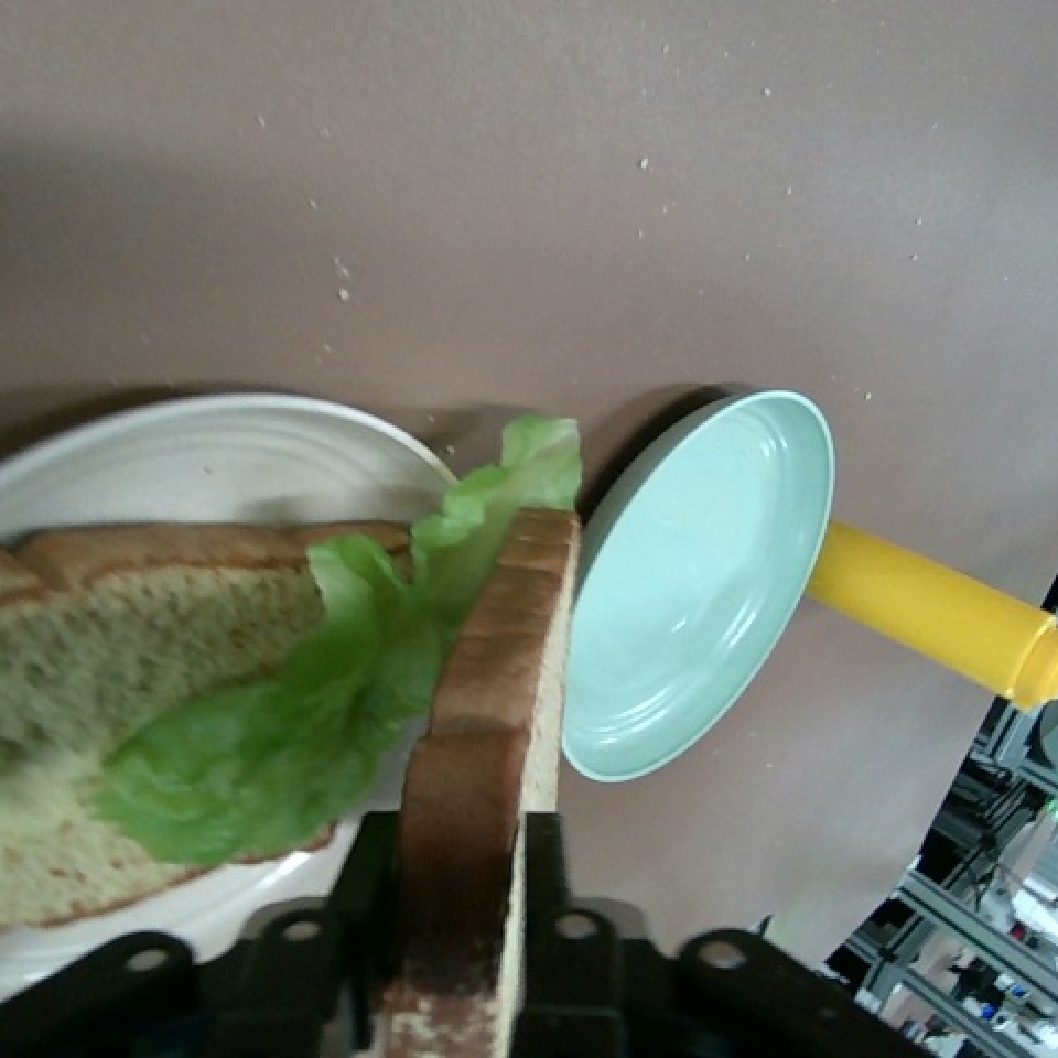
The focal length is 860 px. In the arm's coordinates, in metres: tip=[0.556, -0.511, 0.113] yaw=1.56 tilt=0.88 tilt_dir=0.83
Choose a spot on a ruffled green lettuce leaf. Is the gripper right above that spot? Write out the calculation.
Ruffled green lettuce leaf: pixel (298, 704)
Where the gripper would land: (224, 618)
Offset right in the image ≈ 0.008 m
Offset up in the image ≈ -0.026 m
Image right, in the arm's axes = (cos(yaw), sin(yaw)) = (cos(1.56), sin(1.56)) = (0.011, 1.000)
Image up, in the arm's axes = (-sin(yaw), cos(yaw)) = (-1.000, 0.011)
Move = offset right × image right + offset up × image up = 0.008 × (0.011, 1.000) + (-0.026) × (-1.000, 0.011) = (0.026, 0.008) m
New position = tip + move = (0.556, -0.511) + (0.026, 0.008) = (0.582, -0.503) m
Distance to move = √(0.026² + 0.008²) = 0.027 m
Lined up (within 0.02 m)? 0.027 ≥ 0.02, so no
